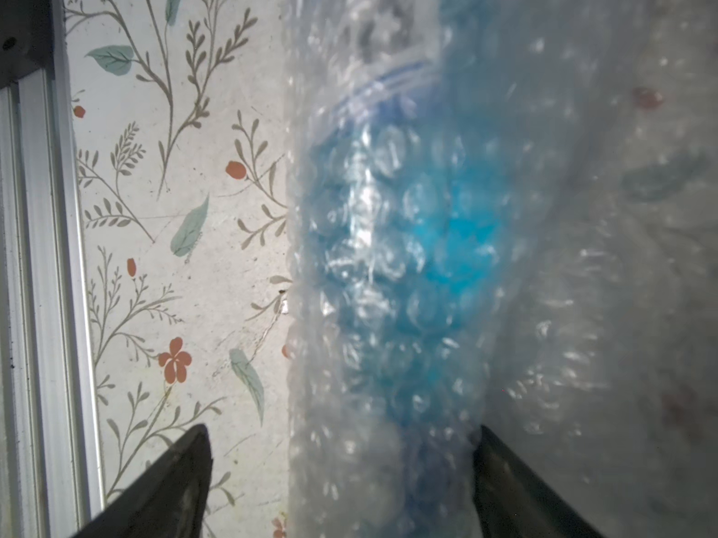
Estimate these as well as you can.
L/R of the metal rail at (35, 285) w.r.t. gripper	left
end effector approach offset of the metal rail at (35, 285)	0.08 m
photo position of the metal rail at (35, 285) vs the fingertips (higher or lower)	higher
